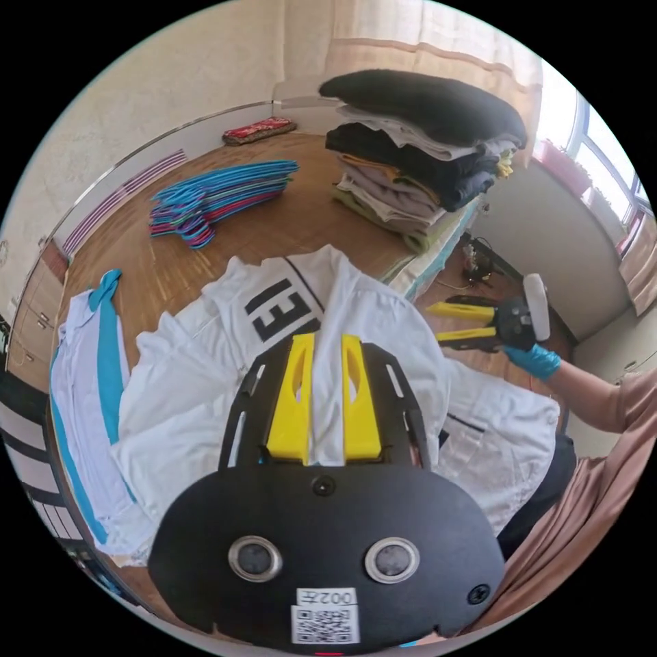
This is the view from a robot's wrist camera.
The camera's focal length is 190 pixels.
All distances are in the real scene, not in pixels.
how far away is the spot at pixel (248, 331) from the spot at pixel (500, 393) Answer: around 359mm
Tell me if the spot at pixel (169, 269) is nearer to the camera than 600mm. Answer yes or no. Answer: yes
distance the spot at pixel (169, 269) and the spot at pixel (428, 198) Answer: around 567mm
Which has more distance from the camera: the spot at pixel (191, 237) or the spot at pixel (500, 393)? Answer: the spot at pixel (191, 237)
camera to the spot at pixel (248, 331) distance pls Answer: around 260mm
Estimate depth: the spot at pixel (269, 333). Answer: around 258mm
What depth does the camera see the spot at pixel (485, 385) at? Answer: around 205mm
Estimate the distance between the camera and the spot at pixel (428, 198). Answer: around 282mm
